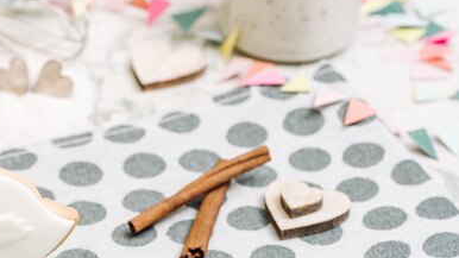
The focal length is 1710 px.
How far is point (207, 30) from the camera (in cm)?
96.3
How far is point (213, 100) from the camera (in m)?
0.884
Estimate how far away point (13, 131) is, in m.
0.884
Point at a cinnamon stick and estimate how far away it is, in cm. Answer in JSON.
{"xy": [200, 187], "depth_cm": 81.9}
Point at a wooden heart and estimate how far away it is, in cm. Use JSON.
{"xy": [309, 220], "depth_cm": 79.7}
